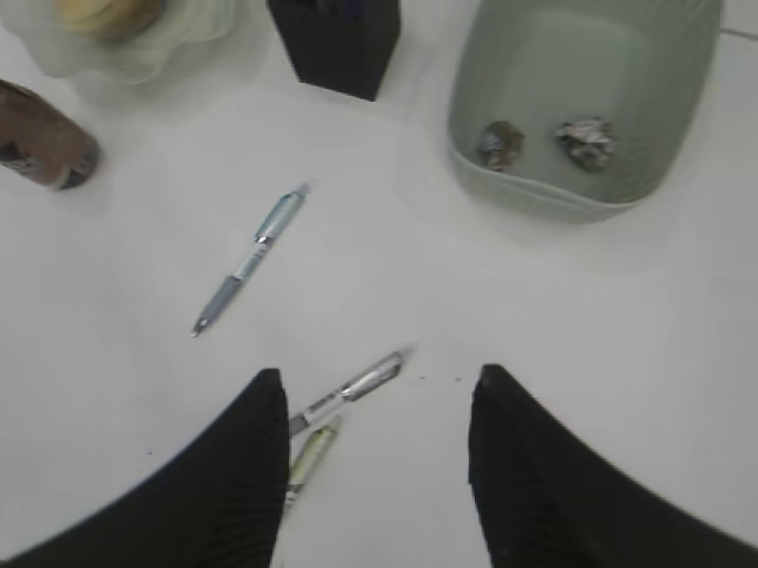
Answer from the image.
- How far must I translate sideways so my jaws align with the pen holder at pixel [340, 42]? Roughly is fine.
- Estimate: 19 mm left.
- How far does the hand have to reach forward to get level with the pen holder? Roughly is fine.
- Looks like 347 mm.
- In its own camera frame, must the tool tip rise or drop to point straight at the pen holder?
- Head up to aim at the pen holder.
